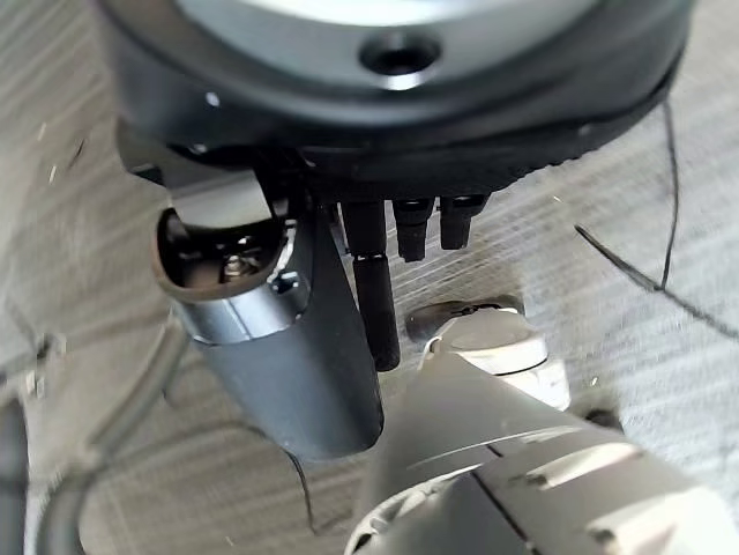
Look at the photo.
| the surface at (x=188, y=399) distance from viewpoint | 760mm |
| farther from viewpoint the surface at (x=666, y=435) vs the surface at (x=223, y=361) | The surface at (x=666, y=435) |
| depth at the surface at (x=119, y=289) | 783mm |
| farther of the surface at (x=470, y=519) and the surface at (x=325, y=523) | The surface at (x=325, y=523) |
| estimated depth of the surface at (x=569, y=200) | 564mm |
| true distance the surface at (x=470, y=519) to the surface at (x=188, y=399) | 785mm |
